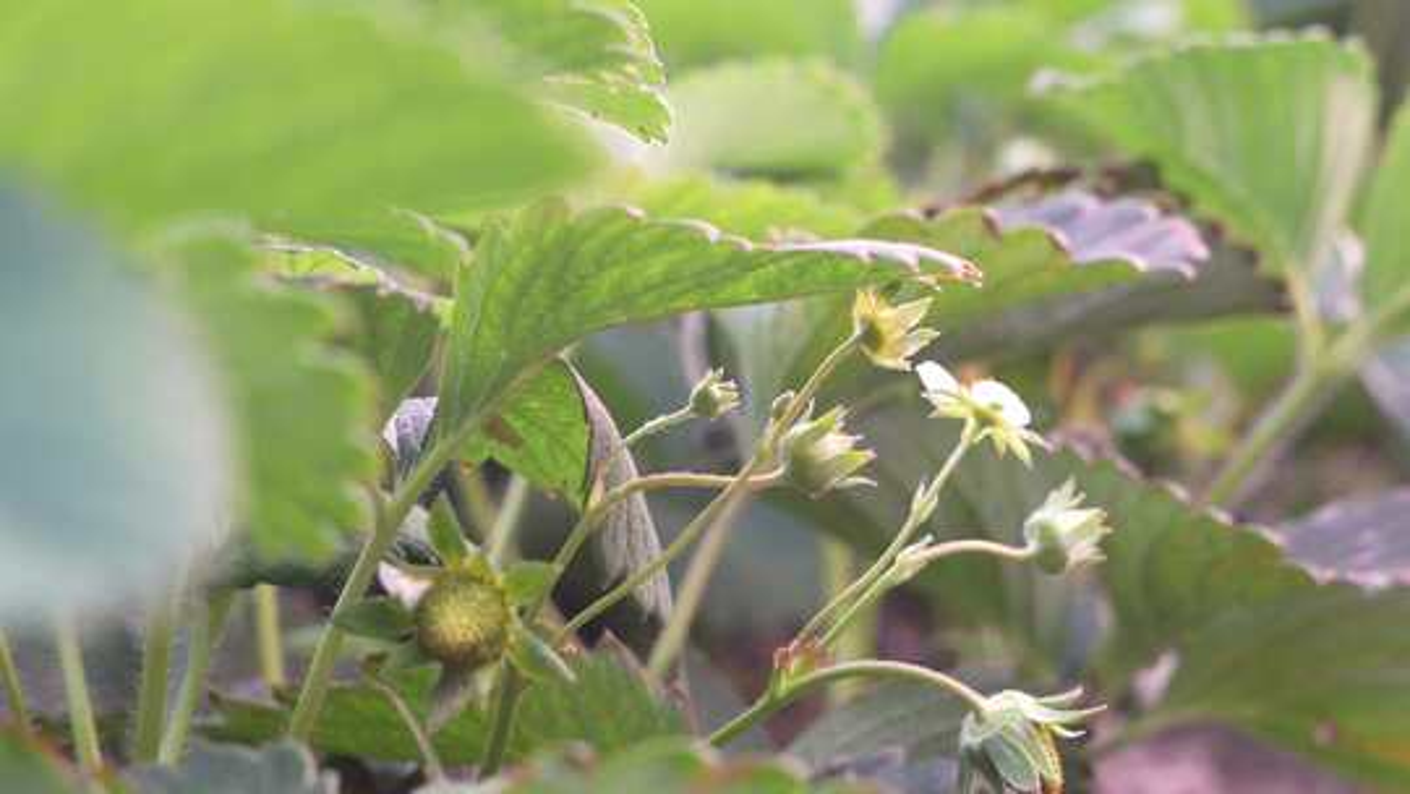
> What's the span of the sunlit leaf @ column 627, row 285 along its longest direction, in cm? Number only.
7.2
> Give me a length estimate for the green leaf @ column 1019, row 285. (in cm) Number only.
9.9
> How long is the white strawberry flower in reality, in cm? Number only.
2.3
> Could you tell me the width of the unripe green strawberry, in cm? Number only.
1.4
